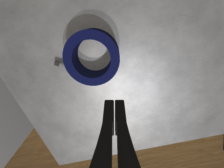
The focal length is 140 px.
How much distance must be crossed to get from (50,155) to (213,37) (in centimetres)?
169.6

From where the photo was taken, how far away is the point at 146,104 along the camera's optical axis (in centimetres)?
36.4

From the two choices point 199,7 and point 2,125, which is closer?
point 199,7

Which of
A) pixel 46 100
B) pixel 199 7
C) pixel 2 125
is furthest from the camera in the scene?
pixel 2 125

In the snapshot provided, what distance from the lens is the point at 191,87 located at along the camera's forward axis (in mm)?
340

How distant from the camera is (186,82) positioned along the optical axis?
1.101ft

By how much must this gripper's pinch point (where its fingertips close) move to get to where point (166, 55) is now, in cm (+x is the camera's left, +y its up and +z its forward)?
(-12.0, 8.2, 20.1)

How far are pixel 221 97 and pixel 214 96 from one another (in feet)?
0.061

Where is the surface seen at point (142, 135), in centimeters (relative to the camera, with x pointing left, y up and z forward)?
(-9.0, -14.9, 40.6)

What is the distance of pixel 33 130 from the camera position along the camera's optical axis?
4.387ft

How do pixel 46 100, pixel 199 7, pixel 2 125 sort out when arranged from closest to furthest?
pixel 199 7 < pixel 46 100 < pixel 2 125

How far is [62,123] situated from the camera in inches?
15.55

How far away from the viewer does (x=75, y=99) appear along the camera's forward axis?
0.362 m

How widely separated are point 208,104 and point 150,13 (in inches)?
10.80

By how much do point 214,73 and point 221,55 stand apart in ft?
0.137

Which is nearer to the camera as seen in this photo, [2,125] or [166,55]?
[166,55]

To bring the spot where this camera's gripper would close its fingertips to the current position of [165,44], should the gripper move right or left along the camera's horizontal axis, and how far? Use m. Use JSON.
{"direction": "right", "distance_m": 0.114}

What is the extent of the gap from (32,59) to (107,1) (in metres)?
0.209

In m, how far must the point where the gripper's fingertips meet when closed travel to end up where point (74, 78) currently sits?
0.195

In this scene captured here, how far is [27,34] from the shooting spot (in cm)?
29.8

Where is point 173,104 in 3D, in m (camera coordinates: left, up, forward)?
(-0.160, -0.054, 0.362)

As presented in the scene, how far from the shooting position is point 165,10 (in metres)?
0.274

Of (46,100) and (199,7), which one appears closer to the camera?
(199,7)

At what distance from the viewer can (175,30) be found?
11.36 inches

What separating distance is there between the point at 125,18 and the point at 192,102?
26.7 centimetres

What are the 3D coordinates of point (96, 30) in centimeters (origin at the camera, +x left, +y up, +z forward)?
(2.7, 9.4, 24.7)

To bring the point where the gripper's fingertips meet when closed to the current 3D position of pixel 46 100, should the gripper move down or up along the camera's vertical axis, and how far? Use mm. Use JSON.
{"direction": "down", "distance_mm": 26}
